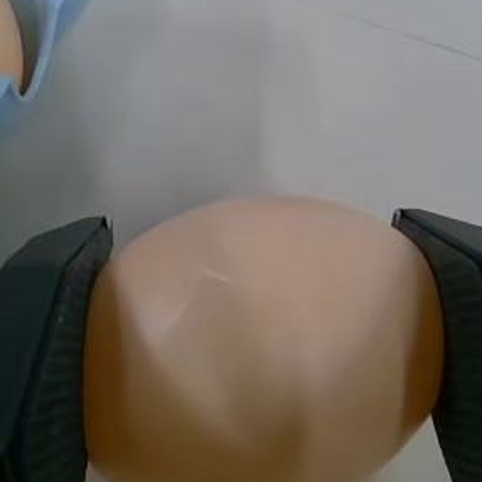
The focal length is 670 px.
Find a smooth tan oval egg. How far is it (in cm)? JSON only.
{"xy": [265, 351], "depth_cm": 7.3}
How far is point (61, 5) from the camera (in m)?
0.139
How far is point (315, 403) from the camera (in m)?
0.073
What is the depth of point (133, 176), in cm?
15.1
